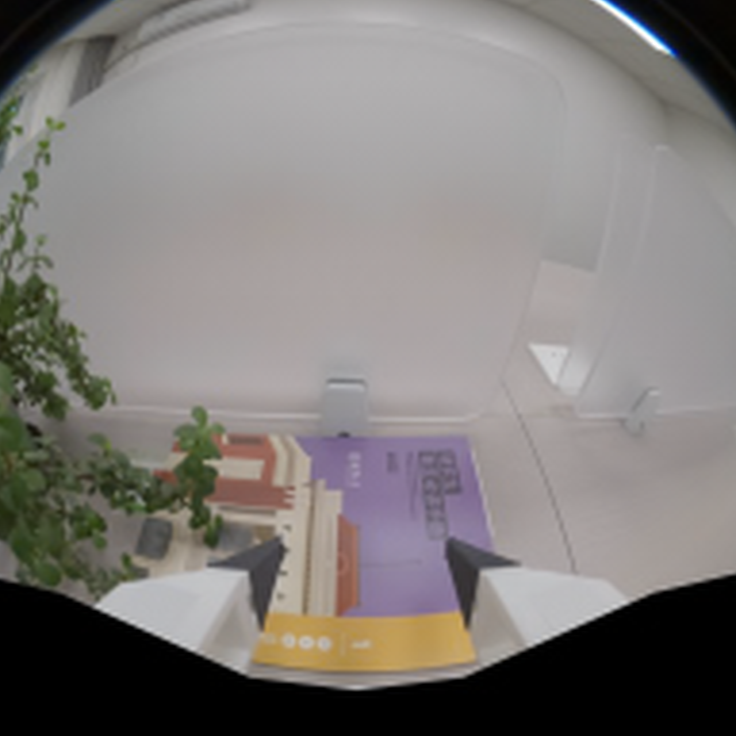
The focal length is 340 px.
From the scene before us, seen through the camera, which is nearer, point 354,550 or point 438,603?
point 438,603

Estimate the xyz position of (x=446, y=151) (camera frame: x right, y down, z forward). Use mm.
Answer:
(45, -124, 157)

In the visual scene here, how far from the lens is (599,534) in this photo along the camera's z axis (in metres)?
0.21

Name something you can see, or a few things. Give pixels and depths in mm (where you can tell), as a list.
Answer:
- purple book [396,515]: 217 mm
- small white box [343,400]: 254 mm
- leafy green plant [24,438]
- yellow band [358,638]

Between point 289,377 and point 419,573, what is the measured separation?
174mm

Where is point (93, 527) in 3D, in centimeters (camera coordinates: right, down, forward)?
(-18.2, 10.3, 14.5)

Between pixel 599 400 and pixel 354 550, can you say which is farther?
pixel 599 400

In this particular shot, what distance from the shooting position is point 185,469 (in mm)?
159

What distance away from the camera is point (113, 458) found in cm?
15.7

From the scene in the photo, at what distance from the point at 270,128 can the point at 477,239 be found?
142 mm

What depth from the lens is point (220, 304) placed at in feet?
0.71

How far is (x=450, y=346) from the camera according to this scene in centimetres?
24.8

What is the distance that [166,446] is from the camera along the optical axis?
9.94 inches

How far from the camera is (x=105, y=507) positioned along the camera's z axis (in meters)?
0.19

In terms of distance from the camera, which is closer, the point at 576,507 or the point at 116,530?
the point at 116,530

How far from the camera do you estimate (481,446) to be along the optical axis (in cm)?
28.4

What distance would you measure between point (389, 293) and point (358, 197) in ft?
0.22

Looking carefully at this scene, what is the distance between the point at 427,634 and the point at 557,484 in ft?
0.58
